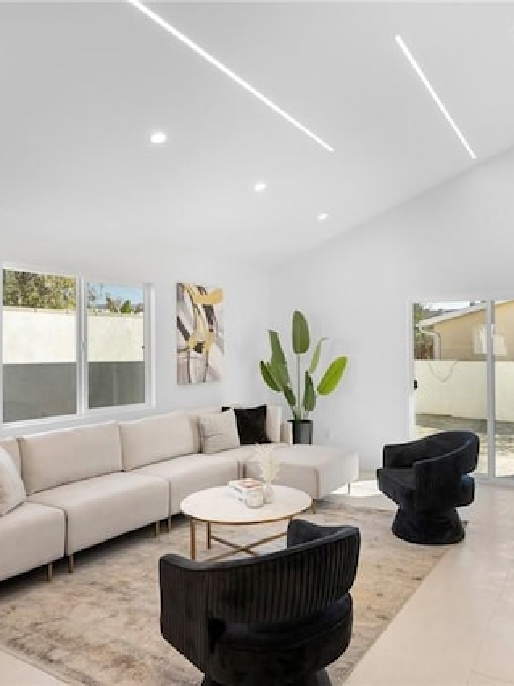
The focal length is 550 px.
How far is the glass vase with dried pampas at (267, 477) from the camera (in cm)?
368.8
